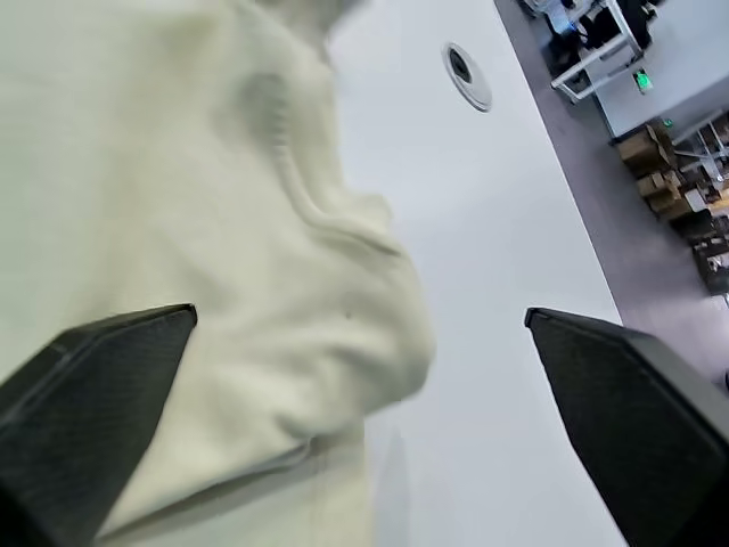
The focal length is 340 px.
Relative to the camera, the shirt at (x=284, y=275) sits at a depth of 11.4 cm.
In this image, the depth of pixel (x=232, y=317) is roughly 10.2 cm.
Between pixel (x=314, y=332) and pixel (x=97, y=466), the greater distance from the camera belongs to pixel (x=314, y=332).
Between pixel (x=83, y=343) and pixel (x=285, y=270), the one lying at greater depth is pixel (x=285, y=270).
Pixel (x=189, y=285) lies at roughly 10.1 cm from the camera.
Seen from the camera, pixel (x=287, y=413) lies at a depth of 9.6 cm.
